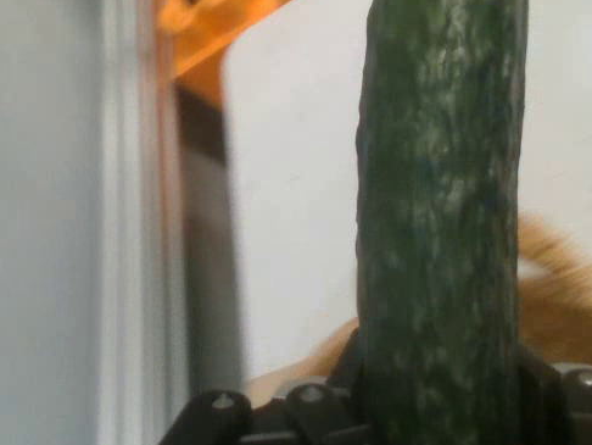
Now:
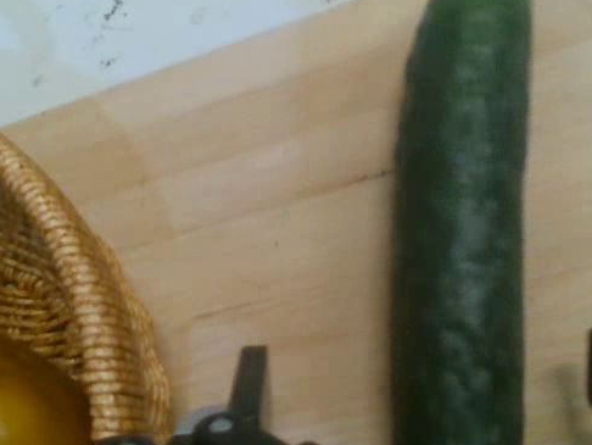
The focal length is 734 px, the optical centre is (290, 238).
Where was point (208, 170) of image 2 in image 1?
out of view
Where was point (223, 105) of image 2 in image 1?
out of view
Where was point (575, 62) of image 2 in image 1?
out of view
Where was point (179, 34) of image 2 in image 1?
out of view
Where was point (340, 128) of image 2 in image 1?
out of view
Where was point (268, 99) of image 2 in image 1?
out of view
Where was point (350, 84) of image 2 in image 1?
out of view
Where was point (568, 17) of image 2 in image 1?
out of view
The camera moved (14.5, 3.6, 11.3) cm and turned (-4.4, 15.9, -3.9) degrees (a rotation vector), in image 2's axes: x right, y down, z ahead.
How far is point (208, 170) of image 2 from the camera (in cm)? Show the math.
In image 1: out of view, so can't triangulate
Depth by eye ≈ 26.9 cm
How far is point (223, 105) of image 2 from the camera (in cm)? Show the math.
In image 1: out of view, so can't triangulate
Depth by eye ≈ 27.4 cm
